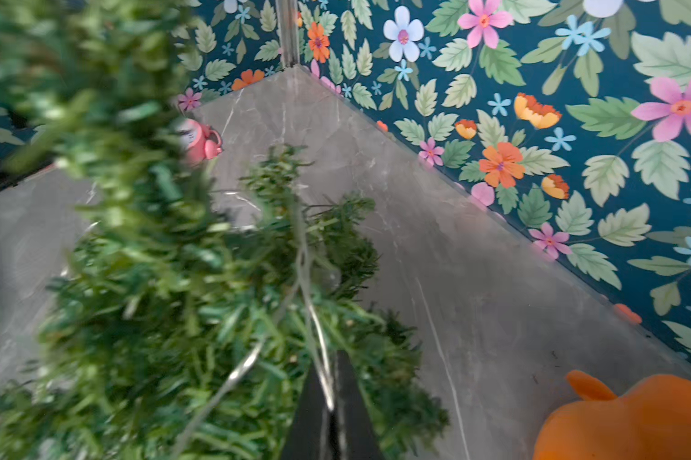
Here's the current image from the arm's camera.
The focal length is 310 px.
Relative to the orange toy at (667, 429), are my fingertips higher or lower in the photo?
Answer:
The fingertips are higher in the photo.
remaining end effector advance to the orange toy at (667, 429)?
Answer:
Something like 111 millimetres.
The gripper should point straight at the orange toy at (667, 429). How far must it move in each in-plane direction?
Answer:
I'd say 337 millimetres right and 240 millimetres down.
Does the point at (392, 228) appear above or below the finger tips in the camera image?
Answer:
In the camera image, the point at (392, 228) is above the finger tips.
